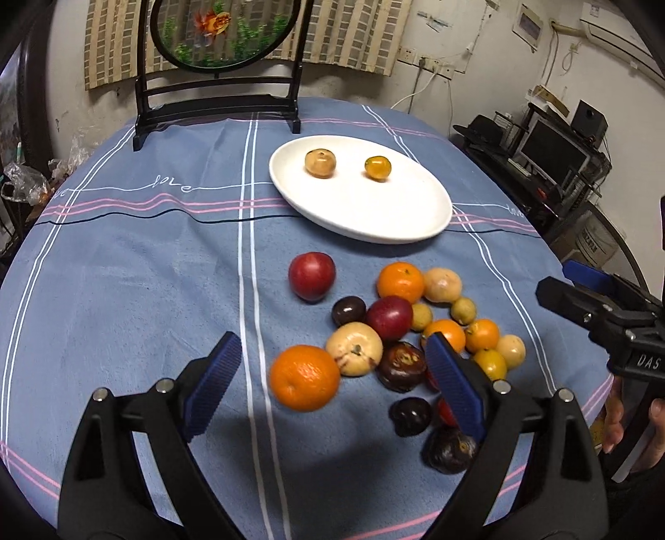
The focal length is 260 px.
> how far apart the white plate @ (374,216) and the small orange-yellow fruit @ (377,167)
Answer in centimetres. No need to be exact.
roughly 9 cm
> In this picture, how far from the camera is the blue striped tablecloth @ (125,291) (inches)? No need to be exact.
roughly 7 in
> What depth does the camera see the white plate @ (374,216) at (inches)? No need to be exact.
roughly 12 in
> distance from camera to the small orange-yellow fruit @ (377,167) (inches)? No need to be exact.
roughly 14 in
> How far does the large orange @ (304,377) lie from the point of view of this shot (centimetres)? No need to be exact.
roughly 14 cm
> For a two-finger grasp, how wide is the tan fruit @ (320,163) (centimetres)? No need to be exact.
roughly 4 cm
